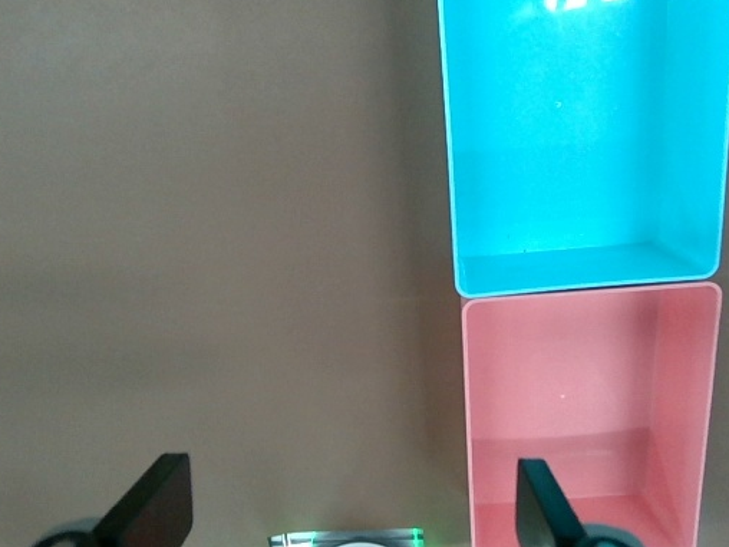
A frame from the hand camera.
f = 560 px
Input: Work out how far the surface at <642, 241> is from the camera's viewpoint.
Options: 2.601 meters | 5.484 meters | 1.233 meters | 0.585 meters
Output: 0.585 meters
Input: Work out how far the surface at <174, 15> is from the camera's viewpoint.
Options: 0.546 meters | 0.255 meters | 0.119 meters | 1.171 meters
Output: 0.546 meters
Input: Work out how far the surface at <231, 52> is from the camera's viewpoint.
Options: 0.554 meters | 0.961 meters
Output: 0.554 meters
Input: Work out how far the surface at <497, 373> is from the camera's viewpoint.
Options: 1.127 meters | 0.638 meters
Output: 0.638 meters
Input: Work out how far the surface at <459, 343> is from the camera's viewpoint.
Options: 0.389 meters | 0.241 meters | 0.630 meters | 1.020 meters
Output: 0.630 meters
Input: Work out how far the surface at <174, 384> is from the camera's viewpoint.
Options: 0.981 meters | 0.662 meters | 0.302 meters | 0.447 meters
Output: 0.662 meters
